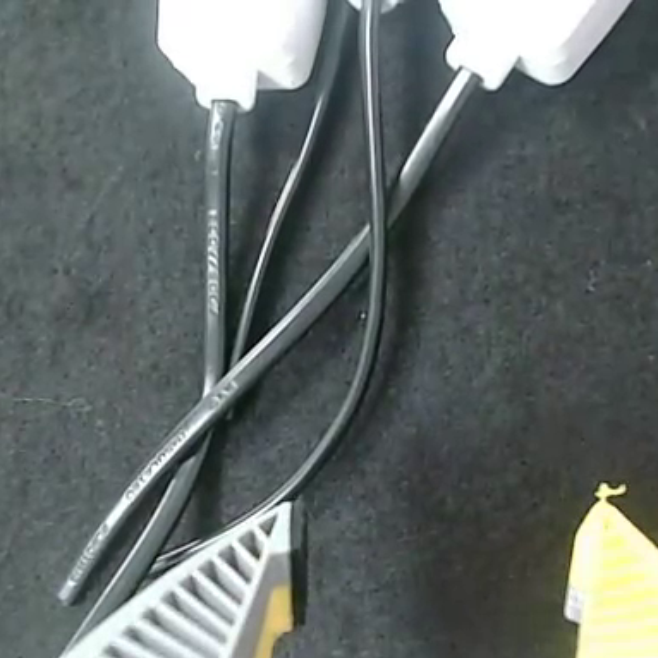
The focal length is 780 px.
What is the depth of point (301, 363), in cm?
15.6
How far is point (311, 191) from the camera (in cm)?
16.0
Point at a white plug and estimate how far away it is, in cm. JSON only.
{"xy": [236, 50], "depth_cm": 15.1}
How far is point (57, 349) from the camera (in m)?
0.173
